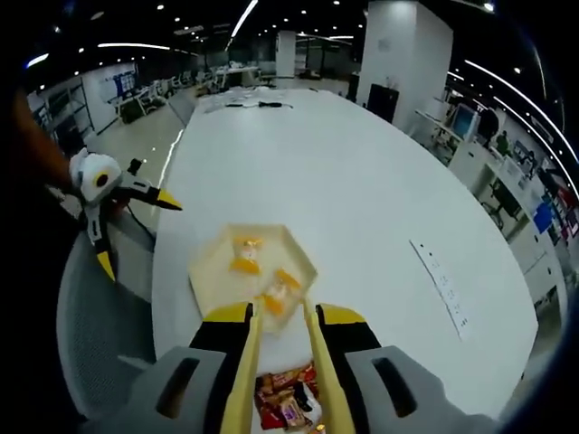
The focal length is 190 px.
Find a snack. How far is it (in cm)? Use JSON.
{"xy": [246, 246], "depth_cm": 34.4}
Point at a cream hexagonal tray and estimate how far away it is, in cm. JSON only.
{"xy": [220, 287], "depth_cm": 30.8}
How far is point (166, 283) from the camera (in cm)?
30.5
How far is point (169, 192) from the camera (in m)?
0.474
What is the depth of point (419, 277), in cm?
33.0
